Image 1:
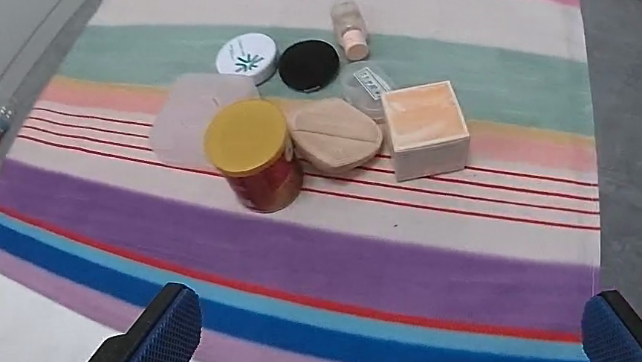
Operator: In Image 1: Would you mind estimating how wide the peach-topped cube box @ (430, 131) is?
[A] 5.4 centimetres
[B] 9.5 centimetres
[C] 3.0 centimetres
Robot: [A] 5.4 centimetres
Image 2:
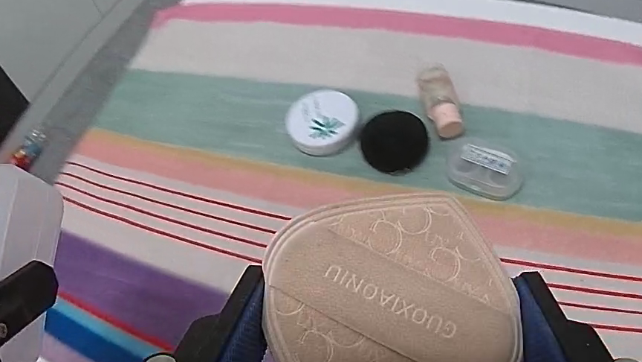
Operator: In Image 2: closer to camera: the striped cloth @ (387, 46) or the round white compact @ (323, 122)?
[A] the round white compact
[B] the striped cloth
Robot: [A] the round white compact
